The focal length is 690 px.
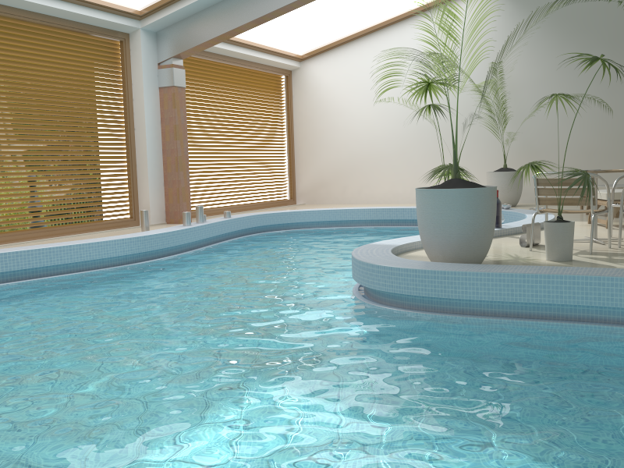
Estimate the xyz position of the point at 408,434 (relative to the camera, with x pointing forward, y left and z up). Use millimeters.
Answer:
(2854, -396, -826)

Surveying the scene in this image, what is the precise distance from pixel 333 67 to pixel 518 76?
155 inches

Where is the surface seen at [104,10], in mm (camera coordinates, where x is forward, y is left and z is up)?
(9903, 2976, 3211)

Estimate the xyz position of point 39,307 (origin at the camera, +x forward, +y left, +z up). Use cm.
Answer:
(584, 230, -62)

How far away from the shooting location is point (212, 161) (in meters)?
13.3

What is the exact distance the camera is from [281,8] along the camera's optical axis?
995cm

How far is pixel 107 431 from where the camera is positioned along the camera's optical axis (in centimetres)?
299

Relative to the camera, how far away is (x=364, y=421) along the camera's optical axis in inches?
119

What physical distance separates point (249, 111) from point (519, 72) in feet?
17.9

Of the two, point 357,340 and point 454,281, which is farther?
point 454,281

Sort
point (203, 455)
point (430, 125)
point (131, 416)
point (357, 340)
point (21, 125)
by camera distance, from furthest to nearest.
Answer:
point (430, 125) → point (21, 125) → point (357, 340) → point (131, 416) → point (203, 455)

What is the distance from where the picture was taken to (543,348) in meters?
4.09

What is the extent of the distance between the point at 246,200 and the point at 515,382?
36.7 ft

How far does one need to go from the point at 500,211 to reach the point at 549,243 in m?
2.15

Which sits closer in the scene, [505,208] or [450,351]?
[450,351]

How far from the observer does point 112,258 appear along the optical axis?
27.0 ft

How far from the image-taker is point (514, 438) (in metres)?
2.78

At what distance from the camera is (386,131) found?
14.6m

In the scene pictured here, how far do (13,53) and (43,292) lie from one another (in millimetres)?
4179

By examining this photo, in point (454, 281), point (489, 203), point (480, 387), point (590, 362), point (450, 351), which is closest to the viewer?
point (480, 387)

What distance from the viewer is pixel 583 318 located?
4.72m

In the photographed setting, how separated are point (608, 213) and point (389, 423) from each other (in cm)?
435
